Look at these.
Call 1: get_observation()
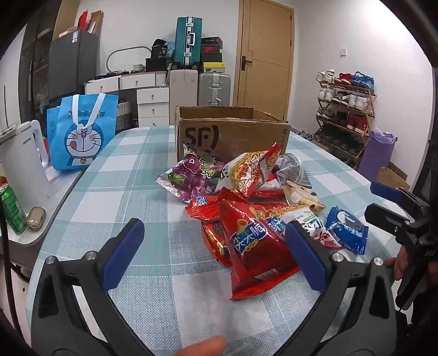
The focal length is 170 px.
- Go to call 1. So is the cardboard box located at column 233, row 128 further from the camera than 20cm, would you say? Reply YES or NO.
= YES
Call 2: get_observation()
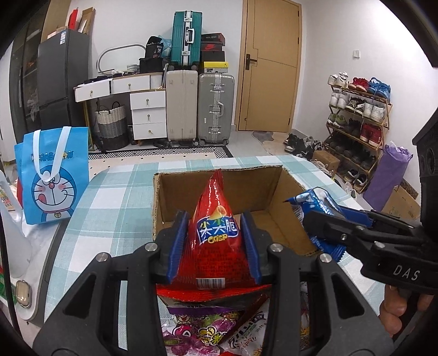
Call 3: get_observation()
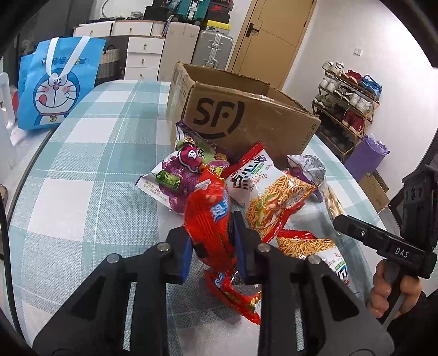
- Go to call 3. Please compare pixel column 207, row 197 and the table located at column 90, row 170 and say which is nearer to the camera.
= pixel column 207, row 197
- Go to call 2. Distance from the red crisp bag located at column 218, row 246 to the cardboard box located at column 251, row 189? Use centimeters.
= 28
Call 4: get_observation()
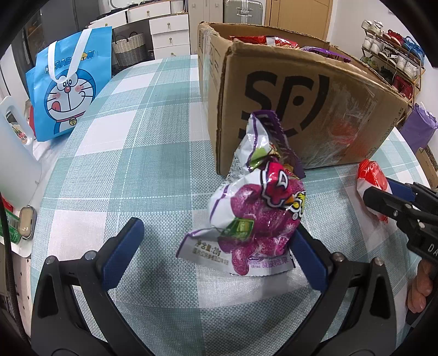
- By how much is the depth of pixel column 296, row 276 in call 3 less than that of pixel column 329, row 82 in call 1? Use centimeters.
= 168
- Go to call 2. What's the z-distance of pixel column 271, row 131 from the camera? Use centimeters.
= 299
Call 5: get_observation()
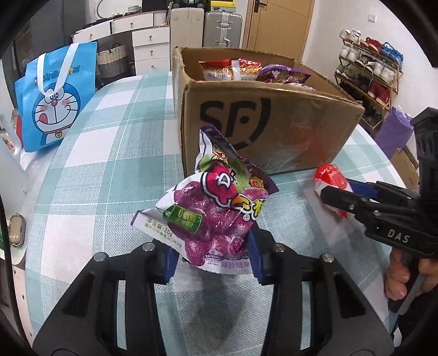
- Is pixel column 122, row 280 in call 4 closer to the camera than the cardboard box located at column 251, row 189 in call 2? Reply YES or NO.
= YES
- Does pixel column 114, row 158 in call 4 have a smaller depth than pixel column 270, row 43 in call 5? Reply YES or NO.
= YES
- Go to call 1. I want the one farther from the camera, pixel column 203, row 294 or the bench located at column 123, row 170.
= bench located at column 123, row 170
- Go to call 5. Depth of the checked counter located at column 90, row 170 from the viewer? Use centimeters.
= 23
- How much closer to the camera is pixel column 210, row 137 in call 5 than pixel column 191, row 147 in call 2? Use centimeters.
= 207
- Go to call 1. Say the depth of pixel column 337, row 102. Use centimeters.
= 167
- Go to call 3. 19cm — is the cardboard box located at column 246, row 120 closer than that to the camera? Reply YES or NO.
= NO
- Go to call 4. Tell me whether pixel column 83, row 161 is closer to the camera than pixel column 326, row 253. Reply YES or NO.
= NO
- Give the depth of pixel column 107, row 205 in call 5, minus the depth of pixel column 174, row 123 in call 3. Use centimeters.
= -9
